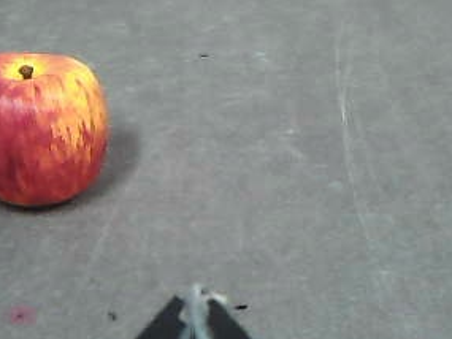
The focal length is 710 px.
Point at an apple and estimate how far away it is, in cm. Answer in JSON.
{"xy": [27, 113], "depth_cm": 31.1}
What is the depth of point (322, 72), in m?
0.472
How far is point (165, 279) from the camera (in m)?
0.306
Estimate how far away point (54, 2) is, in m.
0.572
